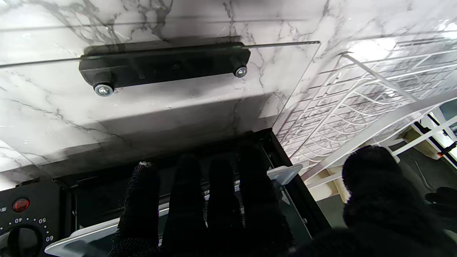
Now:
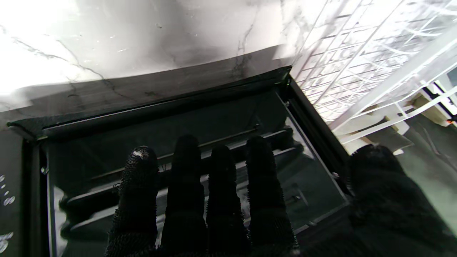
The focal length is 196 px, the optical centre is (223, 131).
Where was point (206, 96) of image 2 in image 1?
[203, 152]
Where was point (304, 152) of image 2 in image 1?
[283, 198]
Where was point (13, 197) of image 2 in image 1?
[51, 236]
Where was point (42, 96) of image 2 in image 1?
[76, 153]
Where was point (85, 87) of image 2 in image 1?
[109, 145]
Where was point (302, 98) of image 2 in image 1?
[281, 153]
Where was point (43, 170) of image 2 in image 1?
[73, 212]
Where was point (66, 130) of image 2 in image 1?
[92, 180]
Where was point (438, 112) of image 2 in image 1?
[429, 146]
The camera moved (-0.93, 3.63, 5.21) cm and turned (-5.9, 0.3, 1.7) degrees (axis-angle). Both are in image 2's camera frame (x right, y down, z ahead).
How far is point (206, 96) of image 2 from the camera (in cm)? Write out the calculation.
In image 1: (203, 152)
Lens distortion: small
With the camera's turn undone = (203, 152) rotated by (5.9, -0.3, -1.7) degrees = (202, 132)
Parallax in y = 132 - 96 = 36 px
Pixels from centre = 132 - 131 = 1 px
Depth = (focal length * move down - pixels from centre * move ahead) / parallax = (196 * 3.63 - 1 * 5.21) / 36 = (711.48 - 5.21) / 36 = 706.27 / 36 = 19.6 cm
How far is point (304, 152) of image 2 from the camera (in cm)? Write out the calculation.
In image 1: (283, 198)
Lens distortion: small
With the camera's turn undone = (283, 198) rotated by (5.9, -0.3, -1.7) degrees = (282, 174)
Parallax in x = 282 - 304 = -22 px
Pixels from centre = 282 - 223 = 59 px
Depth = (focal length * move right - pixels from centre * move ahead) / parallax = (196 * (-0.93) - 59 * 5.21) / (-22) = (-182.28 - 307.39) / (-22) = -489.67 / (-22) = 22.3 cm
